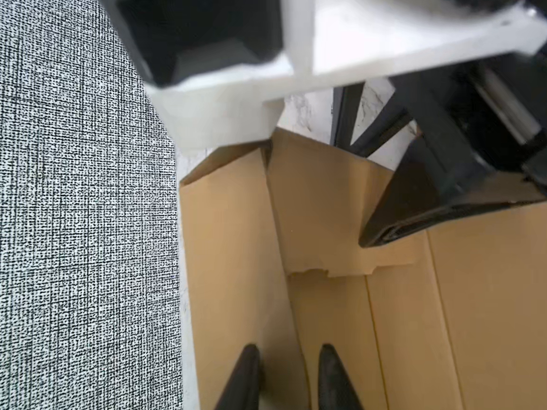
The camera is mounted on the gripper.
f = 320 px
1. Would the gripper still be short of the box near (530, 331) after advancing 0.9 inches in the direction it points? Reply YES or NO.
YES
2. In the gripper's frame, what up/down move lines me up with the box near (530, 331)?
For the arm to point straight at the box near (530, 331), its up/down shift in the gripper's own frame is 2.1 inches down.
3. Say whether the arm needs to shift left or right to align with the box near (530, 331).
The box near (530, 331) is positioned to the gripper's right.
